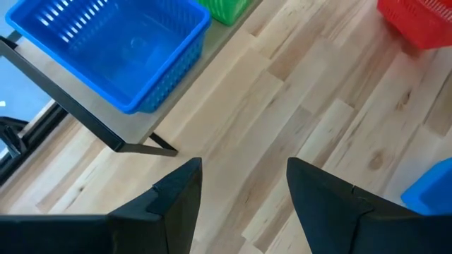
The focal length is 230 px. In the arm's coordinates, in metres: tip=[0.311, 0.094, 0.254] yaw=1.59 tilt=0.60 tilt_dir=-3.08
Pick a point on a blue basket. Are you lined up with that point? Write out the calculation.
Blue basket: pixel (126, 42)
Spot straight below the gripper: (240, 182)
Gap right in the image ≈ -0.126 m
Gap up in the image ≈ 0.148 m
Image right, in the arm's axes = (cos(yaw), sin(yaw)) = (cos(1.59), sin(1.59)) = (-0.019, 1.000)
Image up, in the arm's axes = (-sin(yaw), cos(yaw)) = (-1.000, -0.019)
Move = gap right × image right + gap up × image up = -0.126 × (-0.019, 1.000) + 0.148 × (-1.000, -0.019) = (-0.146, -0.129) m
New position = tip + move = (0.311, 0.094) + (-0.146, -0.129) = (0.165, -0.035) m
Length of the move = √((-0.146)² + (-0.129)²) = 0.195 m
Lined up (within 0.02 m)? 0.195 ≥ 0.02, so no
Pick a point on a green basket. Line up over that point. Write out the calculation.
Green basket: pixel (229, 10)
Spot straight below the gripper: (240, 182)
Gap right in the image ≈ -0.010 m
Gap up in the image ≈ 0.161 m
Image right, in the arm's axes = (cos(yaw), sin(yaw)) = (cos(1.59), sin(1.59)) = (-0.019, 1.000)
Image up, in the arm's axes = (-sin(yaw), cos(yaw)) = (-1.000, -0.019)
Move = gap right × image right + gap up × image up = -0.010 × (-0.019, 1.000) + 0.161 × (-1.000, -0.019) = (-0.161, -0.013) m
New position = tip + move = (0.311, 0.094) + (-0.161, -0.013) = (0.150, 0.081) m
Length of the move = √((-0.161)² + (-0.013)²) = 0.162 m
Already lined up (within 0.02 m)? 0.162 ≥ 0.02, so no
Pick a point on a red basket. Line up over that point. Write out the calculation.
Red basket: pixel (419, 17)
Spot straight below the gripper: (240, 182)
Gap right in the image ≈ 0.288 m
Gap up in the image ≈ 0.252 m
Image right, in the arm's axes = (cos(yaw), sin(yaw)) = (cos(1.59), sin(1.59)) = (-0.019, 1.000)
Image up, in the arm's axes = (-sin(yaw), cos(yaw)) = (-1.000, -0.019)
Move = gap right × image right + gap up × image up = 0.288 × (-0.019, 1.000) + 0.252 × (-1.000, -0.019) = (-0.257, 0.283) m
New position = tip + move = (0.311, 0.094) + (-0.257, 0.283) = (0.054, 0.377) m
Length of the move = √((-0.257)² + 0.283²) = 0.382 m
Already lined up (within 0.02 m)? 0.382 ≥ 0.02, so no
